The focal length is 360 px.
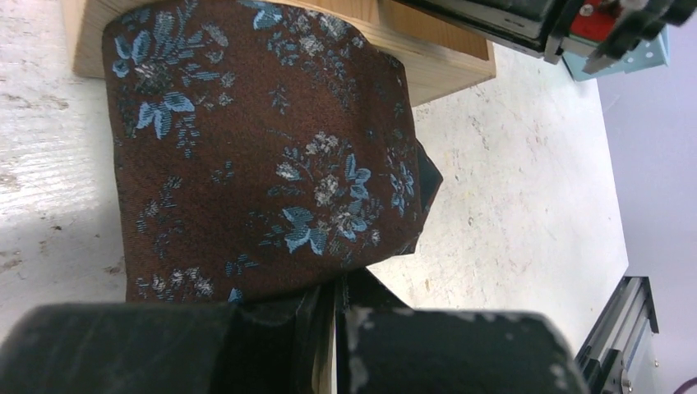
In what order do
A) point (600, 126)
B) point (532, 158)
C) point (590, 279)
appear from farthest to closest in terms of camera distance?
1. point (600, 126)
2. point (590, 279)
3. point (532, 158)

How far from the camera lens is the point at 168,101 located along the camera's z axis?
8.3 cm

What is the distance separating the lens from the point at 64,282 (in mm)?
98

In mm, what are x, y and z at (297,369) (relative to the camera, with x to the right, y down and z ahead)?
(-8, 29, 61)

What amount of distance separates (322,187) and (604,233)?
1.620 feet

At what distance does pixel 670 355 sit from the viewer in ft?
1.82

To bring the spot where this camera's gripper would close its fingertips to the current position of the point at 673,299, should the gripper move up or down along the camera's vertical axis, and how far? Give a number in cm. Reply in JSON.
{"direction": "down", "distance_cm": 13.3}

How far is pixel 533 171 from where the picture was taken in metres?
0.32

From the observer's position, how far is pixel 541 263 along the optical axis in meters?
0.31

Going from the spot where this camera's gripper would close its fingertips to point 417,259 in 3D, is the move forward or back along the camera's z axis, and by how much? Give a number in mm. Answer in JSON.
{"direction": "forward", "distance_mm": 51}

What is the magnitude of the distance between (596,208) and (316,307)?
474 mm

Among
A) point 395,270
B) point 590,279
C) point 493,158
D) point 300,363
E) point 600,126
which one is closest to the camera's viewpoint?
point 300,363

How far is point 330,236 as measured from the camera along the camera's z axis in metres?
0.09

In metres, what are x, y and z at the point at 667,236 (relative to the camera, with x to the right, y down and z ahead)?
(0.477, 0.053, 0.522)

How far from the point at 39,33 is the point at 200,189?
7.1 centimetres

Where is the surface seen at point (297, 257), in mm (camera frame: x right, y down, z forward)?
(-12, 13, 85)

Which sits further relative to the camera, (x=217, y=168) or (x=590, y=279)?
(x=590, y=279)

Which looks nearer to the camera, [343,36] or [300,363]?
[300,363]

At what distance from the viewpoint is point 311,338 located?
0.252ft

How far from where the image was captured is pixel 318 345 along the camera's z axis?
0.09 metres

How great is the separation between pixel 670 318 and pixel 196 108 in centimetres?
74.0

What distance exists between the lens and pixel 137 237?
82 millimetres

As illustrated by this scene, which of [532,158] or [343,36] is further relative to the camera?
[532,158]

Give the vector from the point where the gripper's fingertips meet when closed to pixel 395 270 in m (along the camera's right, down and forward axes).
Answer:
(0.031, 0.019, 0.038)

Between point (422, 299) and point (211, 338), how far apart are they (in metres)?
0.18

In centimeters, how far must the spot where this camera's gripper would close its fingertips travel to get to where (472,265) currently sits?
12.7

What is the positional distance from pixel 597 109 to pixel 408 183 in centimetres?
50.7
